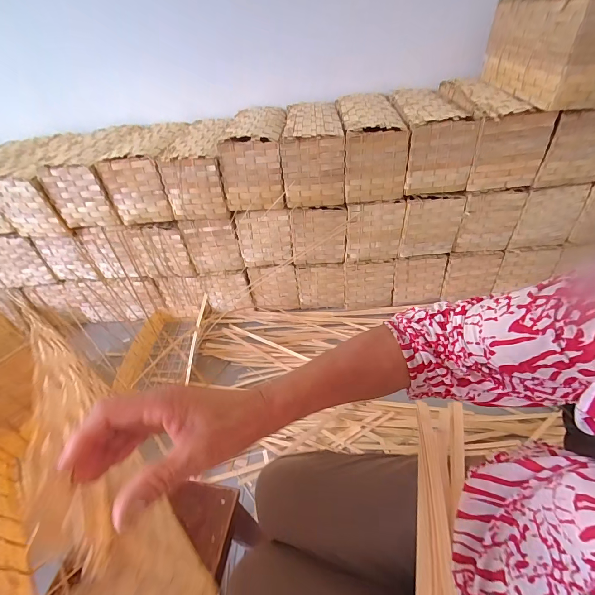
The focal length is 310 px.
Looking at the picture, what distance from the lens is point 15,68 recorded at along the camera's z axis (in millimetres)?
1215

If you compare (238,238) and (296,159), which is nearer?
(296,159)

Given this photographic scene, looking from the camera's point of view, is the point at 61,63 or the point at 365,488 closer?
the point at 365,488

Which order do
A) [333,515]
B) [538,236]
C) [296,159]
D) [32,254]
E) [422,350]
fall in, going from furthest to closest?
[32,254]
[538,236]
[296,159]
[333,515]
[422,350]

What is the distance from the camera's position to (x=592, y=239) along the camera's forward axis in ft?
3.305

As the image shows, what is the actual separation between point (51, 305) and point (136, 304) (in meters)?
0.393

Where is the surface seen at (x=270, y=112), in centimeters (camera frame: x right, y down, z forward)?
(-9.6, -65.7, 111.4)

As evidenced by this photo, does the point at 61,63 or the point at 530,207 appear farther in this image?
the point at 61,63

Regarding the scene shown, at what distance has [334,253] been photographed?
1.115 metres

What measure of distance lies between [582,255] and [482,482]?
42.69 inches

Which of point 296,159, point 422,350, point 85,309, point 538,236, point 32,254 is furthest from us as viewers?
point 85,309

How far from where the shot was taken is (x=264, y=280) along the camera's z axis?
120.4cm

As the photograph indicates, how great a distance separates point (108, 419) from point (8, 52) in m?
1.637

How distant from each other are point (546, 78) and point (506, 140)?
14.2 centimetres

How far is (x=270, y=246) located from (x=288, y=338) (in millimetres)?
344

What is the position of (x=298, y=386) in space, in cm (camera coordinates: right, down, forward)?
(0.1, 8.0, 28.2)

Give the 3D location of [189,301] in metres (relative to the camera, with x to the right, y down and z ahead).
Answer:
(-0.444, 0.016, 1.281)

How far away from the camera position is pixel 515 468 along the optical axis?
318mm

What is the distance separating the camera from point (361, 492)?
37.6cm

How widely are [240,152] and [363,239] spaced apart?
1.560 ft

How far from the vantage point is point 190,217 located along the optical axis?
1.055 metres

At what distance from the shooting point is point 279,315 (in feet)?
4.101

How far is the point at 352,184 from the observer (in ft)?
3.069
